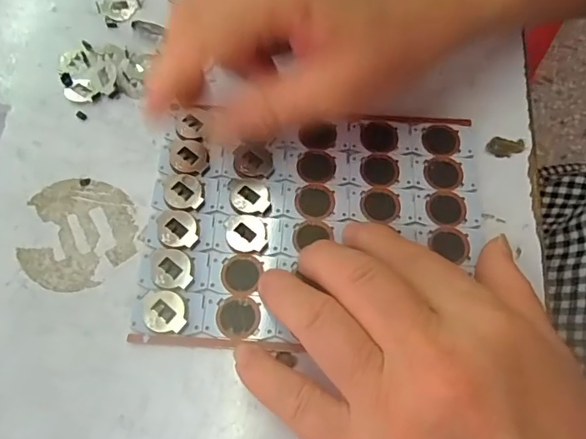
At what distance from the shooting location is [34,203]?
0.22 m

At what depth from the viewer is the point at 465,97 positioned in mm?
240

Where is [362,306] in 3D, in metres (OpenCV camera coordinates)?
(0.023, 0.028, 0.152)

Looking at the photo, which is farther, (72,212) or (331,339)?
(72,212)

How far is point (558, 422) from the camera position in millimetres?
132

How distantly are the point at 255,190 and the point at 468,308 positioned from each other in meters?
0.11

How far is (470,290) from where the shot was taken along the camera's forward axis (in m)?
0.15

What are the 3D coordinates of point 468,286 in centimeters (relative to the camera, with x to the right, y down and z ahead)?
(5.7, 2.2, 15.3)

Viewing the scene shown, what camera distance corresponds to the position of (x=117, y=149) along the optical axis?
228 millimetres

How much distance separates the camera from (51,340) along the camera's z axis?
19.3 cm

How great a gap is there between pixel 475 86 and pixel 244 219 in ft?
0.46

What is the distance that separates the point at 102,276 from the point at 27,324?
1.35 inches

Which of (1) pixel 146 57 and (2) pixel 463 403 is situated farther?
(1) pixel 146 57

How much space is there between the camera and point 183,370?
19.0 cm

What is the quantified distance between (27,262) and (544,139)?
1205 mm

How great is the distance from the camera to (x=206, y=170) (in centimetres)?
22.0

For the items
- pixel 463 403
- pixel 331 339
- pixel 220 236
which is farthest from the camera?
pixel 220 236

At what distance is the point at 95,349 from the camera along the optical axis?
19.3cm

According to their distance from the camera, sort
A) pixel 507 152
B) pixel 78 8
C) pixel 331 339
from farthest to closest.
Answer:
pixel 78 8 → pixel 507 152 → pixel 331 339

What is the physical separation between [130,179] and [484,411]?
6.89 inches

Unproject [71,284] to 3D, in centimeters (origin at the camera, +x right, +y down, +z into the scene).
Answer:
(-9.6, 2.8, 20.3)

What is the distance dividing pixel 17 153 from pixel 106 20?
8.8cm
